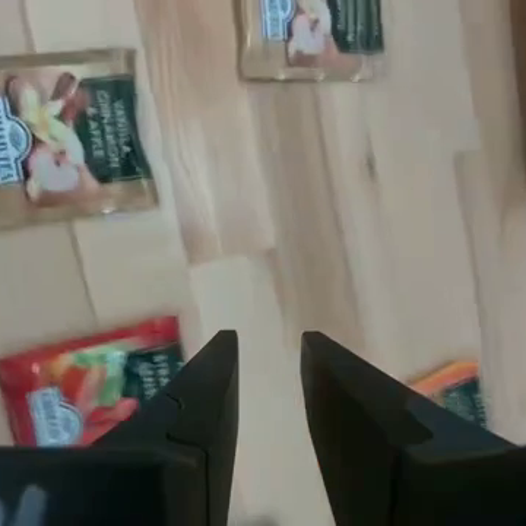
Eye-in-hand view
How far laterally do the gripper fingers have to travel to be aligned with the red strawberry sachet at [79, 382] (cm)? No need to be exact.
7 centimeters to the left

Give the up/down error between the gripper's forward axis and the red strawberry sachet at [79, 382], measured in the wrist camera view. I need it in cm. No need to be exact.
6 centimeters down

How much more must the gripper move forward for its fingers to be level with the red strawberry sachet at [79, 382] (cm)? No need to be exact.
7 centimeters

